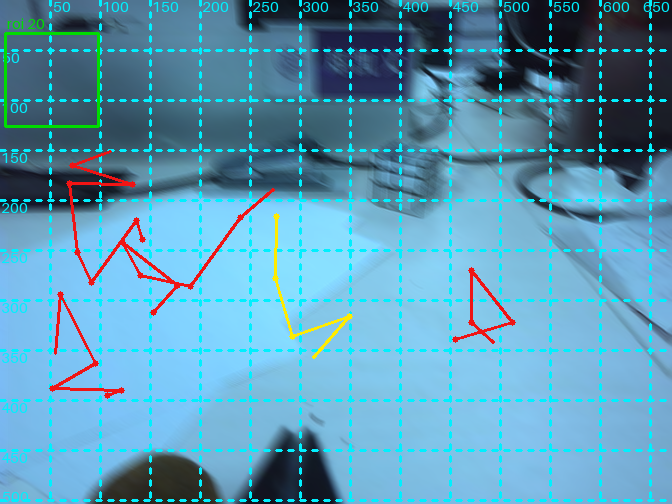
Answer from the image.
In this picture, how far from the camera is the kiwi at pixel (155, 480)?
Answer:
approximately 201 millimetres
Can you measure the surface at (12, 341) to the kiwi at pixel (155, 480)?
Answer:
approximately 212 millimetres
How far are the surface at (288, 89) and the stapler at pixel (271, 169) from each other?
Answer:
approximately 117 millimetres
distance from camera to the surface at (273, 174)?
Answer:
approximately 577 millimetres
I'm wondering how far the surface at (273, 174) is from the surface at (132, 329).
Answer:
approximately 279 millimetres
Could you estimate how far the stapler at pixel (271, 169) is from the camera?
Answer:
approximately 571 millimetres
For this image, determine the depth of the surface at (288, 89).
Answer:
approximately 612 millimetres
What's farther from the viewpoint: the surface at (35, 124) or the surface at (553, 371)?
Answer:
the surface at (35, 124)
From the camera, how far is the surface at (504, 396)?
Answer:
approximately 298 millimetres
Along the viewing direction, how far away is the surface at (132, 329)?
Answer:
approximately 353 millimetres
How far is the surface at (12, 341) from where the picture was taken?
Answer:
approximately 341 millimetres
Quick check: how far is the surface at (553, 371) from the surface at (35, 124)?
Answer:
approximately 685 millimetres
